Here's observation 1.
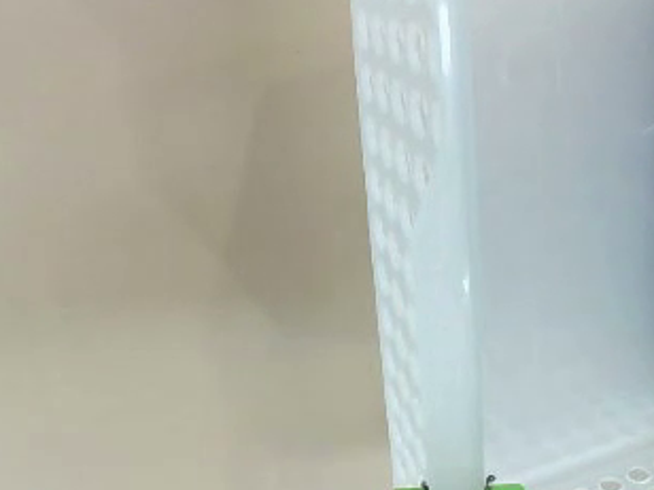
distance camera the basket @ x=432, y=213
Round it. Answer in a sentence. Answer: The basket @ x=432, y=213 has a depth from the camera of 0.12m.
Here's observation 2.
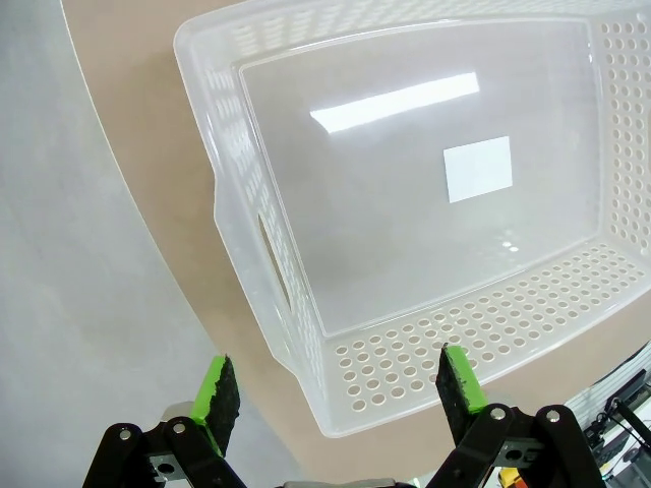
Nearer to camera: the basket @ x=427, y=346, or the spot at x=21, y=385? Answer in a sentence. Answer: Between the basket @ x=427, y=346 and the spot at x=21, y=385, the one more in the foreground is the basket @ x=427, y=346.
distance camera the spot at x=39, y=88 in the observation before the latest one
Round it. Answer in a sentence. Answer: Relative to the camera, the spot at x=39, y=88 in the observation before the latest one sits at a depth of 0.22m.
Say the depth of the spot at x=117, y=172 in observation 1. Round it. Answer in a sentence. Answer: The spot at x=117, y=172 in observation 1 sits 0.23m from the camera.
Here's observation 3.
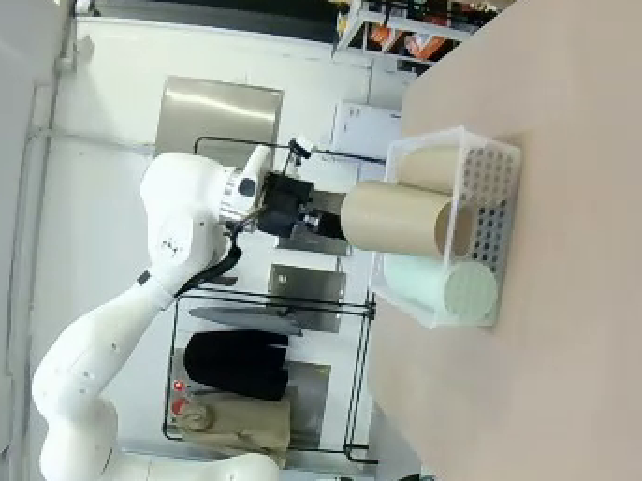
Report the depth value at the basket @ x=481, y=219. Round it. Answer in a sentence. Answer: Along the camera's viewing axis, the basket @ x=481, y=219 is 0.70m out.
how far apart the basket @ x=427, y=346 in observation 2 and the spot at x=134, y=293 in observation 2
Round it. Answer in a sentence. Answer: Measured in 3D, the distance from the basket @ x=427, y=346 in observation 2 to the spot at x=134, y=293 in observation 2 is 1.11m.
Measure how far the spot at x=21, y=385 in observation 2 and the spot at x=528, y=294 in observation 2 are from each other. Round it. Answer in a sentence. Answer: The spot at x=21, y=385 in observation 2 and the spot at x=528, y=294 in observation 2 sit about 1.87m from each other.
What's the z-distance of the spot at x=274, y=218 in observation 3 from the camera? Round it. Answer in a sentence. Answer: The distance between the lens and the spot at x=274, y=218 in observation 3 is 0.92m.
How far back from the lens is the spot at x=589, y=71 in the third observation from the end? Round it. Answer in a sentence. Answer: The picture puts the spot at x=589, y=71 in the third observation from the end at a depth of 0.21m.
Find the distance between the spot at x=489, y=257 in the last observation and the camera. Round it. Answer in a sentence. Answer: The camera is separated from the spot at x=489, y=257 in the last observation by 0.71m.
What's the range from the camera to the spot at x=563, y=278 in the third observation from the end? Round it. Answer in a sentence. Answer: In camera coordinates, the spot at x=563, y=278 in the third observation from the end has a depth of 0.23m.
